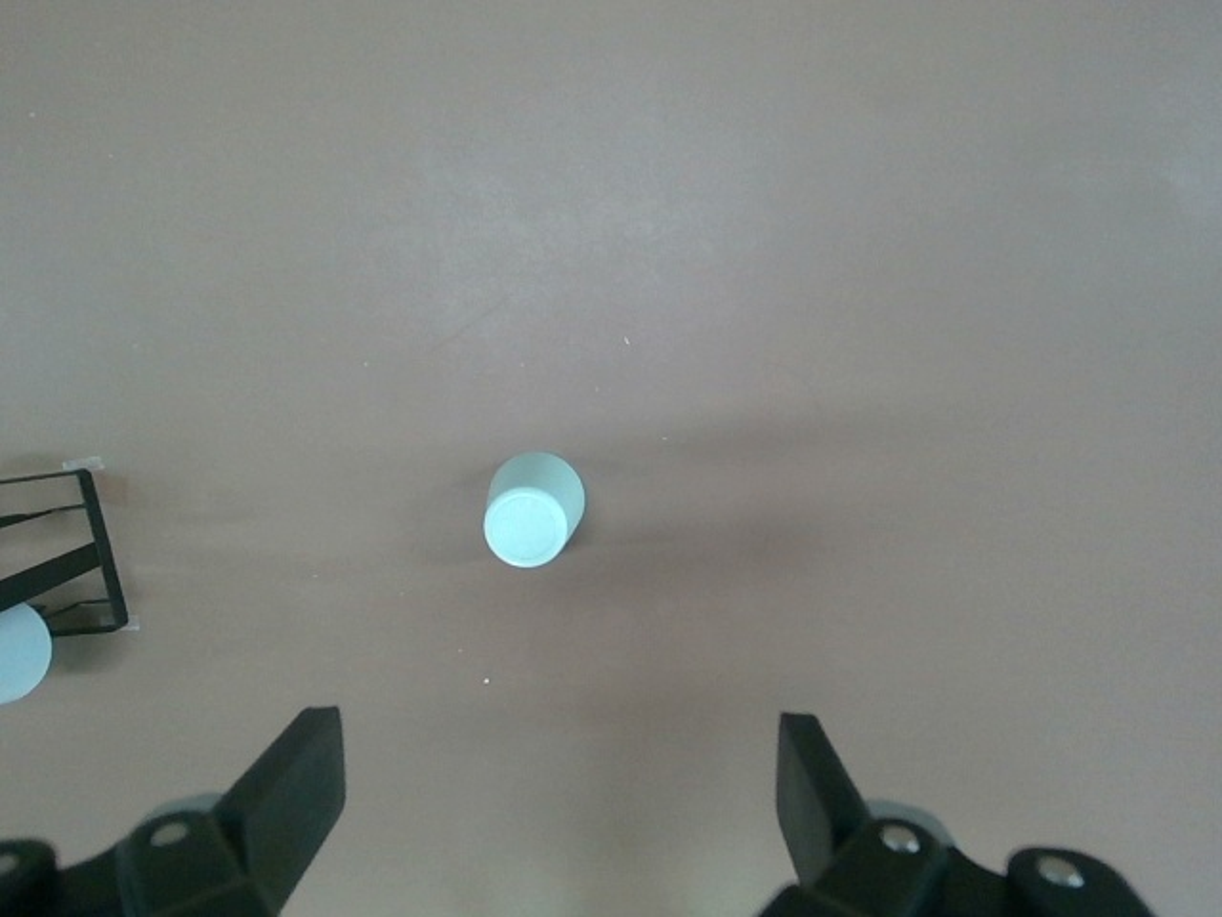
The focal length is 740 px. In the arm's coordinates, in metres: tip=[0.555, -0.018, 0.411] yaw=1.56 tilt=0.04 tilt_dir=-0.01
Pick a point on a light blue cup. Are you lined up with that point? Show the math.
Light blue cup: pixel (537, 495)
Where the gripper would land: (596, 453)
Offset right in the picture ≈ -0.039 m
Offset up in the picture ≈ -0.015 m
Picture right, in the arm's axes = (cos(yaw), sin(yaw)) = (cos(1.56), sin(1.56)) = (0.011, 1.000)
Picture up, in the arm's axes = (-sin(yaw), cos(yaw)) = (-1.000, 0.011)
Move = offset right × picture right + offset up × picture up = -0.039 × (0.011, 1.000) + (-0.015) × (-1.000, 0.011) = (0.015, -0.039) m
Goal = tip + move = (0.555, -0.018) + (0.015, -0.039) = (0.570, -0.057) m
Distance to move = √(0.015² + (-0.039)²) = 0.042 m
Lined up (within 0.02 m)? 0.042 ≥ 0.02, so no
